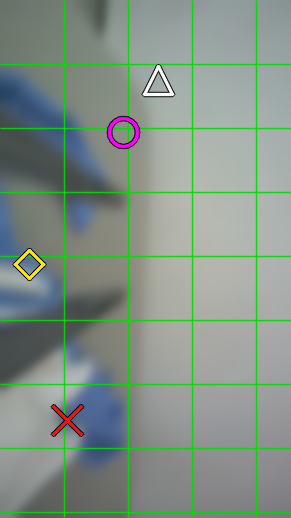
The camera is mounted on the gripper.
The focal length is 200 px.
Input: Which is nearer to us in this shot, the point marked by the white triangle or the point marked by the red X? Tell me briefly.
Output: The point marked by the red X is closest.
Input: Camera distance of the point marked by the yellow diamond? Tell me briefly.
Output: 7.5 inches from the camera.
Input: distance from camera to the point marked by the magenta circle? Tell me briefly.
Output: Approximately 14.4 inches.
